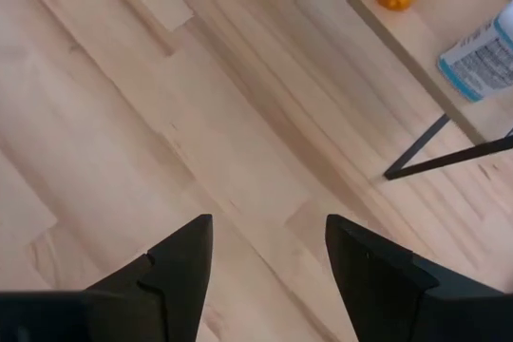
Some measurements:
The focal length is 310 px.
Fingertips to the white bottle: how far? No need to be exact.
218 mm
